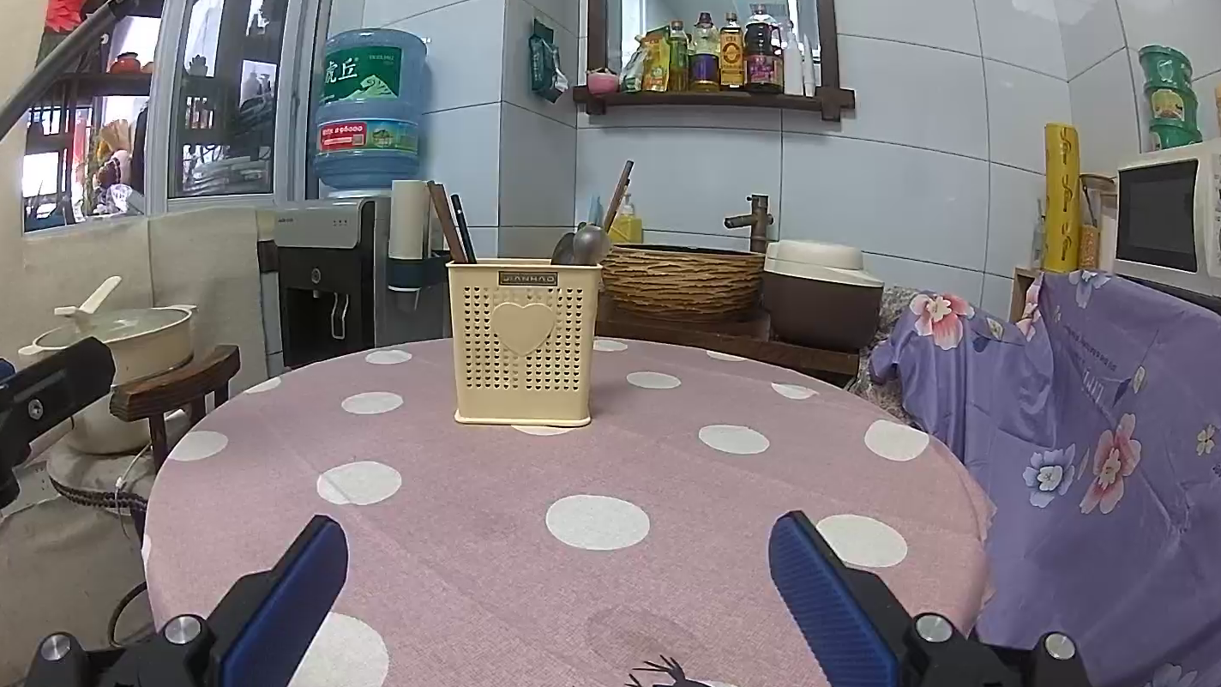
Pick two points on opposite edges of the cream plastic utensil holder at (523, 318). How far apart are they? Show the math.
Real size ≈ 13.0 cm
Edge pixels: (453, 339), (592, 344)
Size in the image = √((592 - 453)² + (344 - 339)²) = 139 px
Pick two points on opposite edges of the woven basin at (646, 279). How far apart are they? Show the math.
Real size ≈ 13.7 cm
Edge pixels: (679, 317), (684, 247)
Size in the image = √((684 - 679)² + (317 - 247)²) = 70 px
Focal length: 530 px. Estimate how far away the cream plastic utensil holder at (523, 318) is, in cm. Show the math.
Distance from the camera = focal length · real size / size in the image = 530 · 13.0 / 139 = 49.6 cm
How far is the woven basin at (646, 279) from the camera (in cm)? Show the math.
Distance from the camera = focal length · real size / size in the image = 530 · 13.7 / 70 = 103.7 cm
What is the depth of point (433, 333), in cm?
128.7
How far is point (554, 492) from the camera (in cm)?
38.1
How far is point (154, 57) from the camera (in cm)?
75.1
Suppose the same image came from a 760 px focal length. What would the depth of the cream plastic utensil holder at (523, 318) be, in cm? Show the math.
Distance from the camera = focal length · real size / size in the image = 760 · 13.0 / 139 = 71.1 cm
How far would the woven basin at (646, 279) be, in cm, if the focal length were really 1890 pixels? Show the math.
Distance from the camera = focal length · real size / size in the image = 1890 · 13.7 / 70 = 369.9 cm
